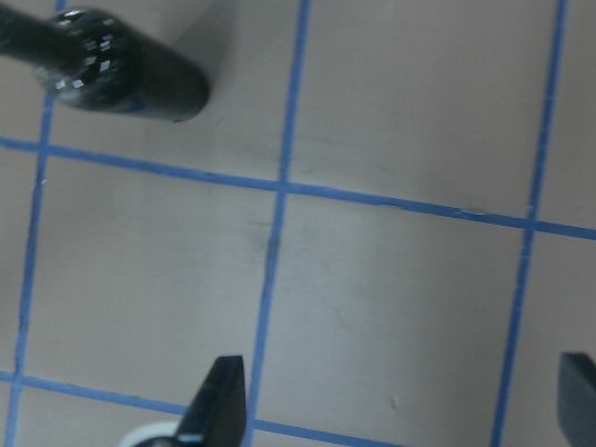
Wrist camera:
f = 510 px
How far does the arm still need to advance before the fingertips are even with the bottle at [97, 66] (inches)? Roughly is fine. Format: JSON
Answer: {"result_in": 7}
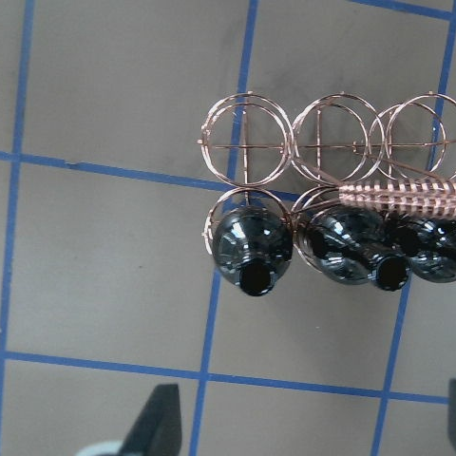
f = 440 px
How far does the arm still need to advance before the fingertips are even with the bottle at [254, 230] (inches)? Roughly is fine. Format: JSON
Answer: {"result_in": 8}
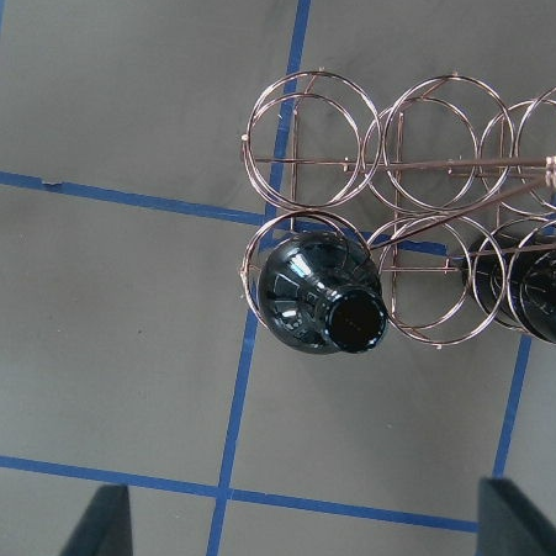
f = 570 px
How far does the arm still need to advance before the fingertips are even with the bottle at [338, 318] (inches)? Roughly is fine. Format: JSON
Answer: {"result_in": 3}
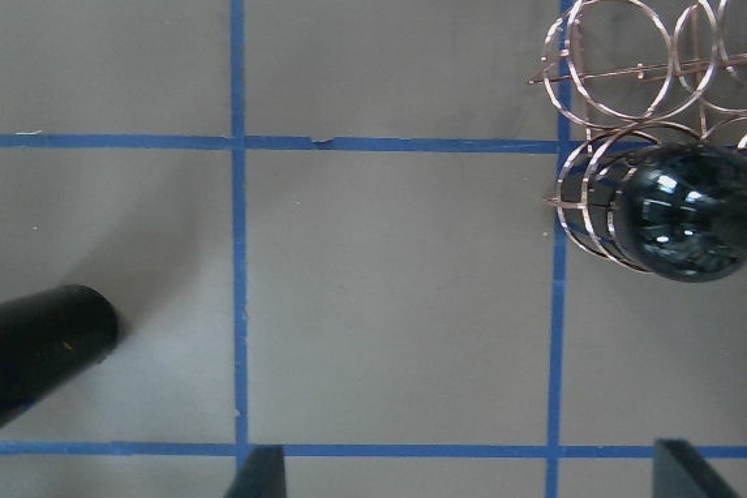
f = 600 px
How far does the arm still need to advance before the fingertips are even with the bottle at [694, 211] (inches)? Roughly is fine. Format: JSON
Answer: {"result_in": 5}
